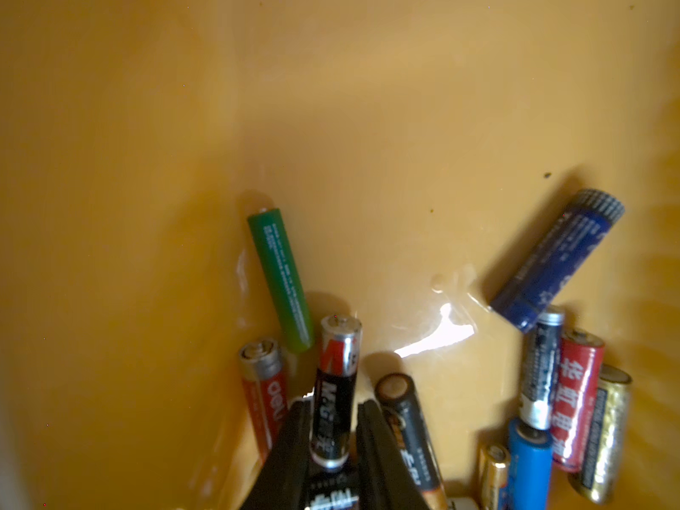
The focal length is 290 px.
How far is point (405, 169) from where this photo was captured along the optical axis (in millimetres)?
92

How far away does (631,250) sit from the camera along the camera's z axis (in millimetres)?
101

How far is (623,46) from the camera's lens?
0.296 ft

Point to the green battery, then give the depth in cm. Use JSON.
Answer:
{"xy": [281, 279], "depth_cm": 8.7}

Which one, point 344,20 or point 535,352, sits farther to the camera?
point 535,352

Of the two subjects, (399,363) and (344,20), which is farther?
(399,363)

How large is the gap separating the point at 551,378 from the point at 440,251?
0.057 m

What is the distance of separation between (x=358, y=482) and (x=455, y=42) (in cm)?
13.3

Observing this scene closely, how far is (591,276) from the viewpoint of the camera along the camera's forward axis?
107 mm

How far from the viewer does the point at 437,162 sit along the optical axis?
9.2 centimetres

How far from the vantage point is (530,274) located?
3.67 inches

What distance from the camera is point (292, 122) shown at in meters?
0.086

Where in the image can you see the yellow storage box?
[109,177]

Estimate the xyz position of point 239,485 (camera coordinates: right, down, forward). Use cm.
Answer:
(-3.8, 8.2, 10.9)

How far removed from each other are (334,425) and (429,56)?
0.108 meters

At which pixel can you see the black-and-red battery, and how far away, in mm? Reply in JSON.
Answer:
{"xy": [336, 388], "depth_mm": 86}

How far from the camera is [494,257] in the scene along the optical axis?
0.101 meters

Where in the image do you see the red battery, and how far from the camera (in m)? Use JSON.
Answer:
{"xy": [268, 398], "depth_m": 0.087}

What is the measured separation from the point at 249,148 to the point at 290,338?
5.7 centimetres

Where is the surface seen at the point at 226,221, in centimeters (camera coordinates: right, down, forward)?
(-3.6, -1.0, 9.0)
